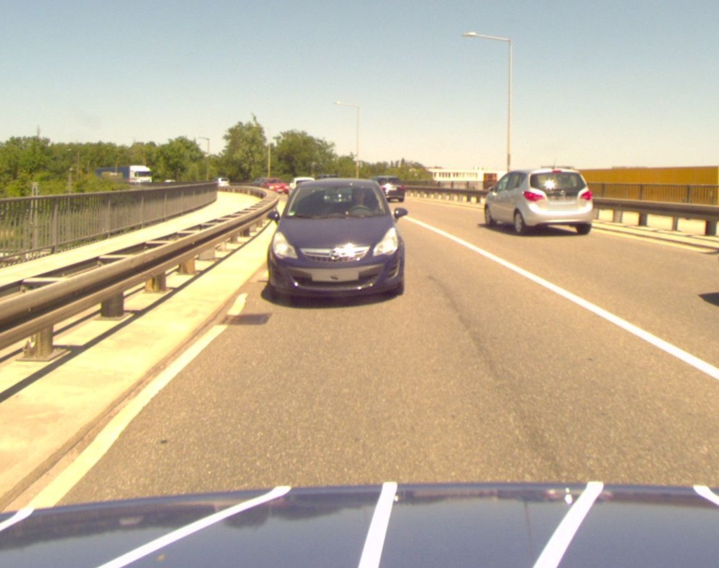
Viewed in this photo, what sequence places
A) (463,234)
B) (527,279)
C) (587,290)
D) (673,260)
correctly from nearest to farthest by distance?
(587,290) → (527,279) → (673,260) → (463,234)

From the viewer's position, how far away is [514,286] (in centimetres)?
864

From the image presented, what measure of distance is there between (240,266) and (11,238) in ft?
11.3

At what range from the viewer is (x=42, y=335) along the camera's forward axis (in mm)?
4444

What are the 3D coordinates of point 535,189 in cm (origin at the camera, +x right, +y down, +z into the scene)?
(393, -208, 1307)

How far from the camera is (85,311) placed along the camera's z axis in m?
5.12

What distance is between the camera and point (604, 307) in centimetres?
722

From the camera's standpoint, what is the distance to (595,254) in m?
11.4

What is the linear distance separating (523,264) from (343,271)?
186 inches

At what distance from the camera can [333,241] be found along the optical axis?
725cm

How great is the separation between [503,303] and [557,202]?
236 inches

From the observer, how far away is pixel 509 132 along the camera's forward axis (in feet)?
101

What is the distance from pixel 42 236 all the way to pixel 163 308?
4.10m

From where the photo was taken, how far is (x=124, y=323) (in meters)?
6.71

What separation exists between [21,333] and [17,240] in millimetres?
6220

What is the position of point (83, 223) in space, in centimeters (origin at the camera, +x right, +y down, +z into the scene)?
(-517, -119, 1171)

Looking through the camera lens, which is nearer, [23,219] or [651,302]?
[651,302]

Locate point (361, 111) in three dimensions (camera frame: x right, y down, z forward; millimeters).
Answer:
(324, -17225, 58926)

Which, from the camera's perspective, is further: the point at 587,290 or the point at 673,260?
the point at 673,260

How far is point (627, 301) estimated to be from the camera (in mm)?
7472

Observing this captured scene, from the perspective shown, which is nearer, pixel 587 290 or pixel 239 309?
pixel 239 309

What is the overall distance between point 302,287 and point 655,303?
4243 millimetres

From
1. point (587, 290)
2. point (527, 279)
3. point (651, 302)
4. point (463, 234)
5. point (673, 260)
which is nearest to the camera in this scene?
point (651, 302)
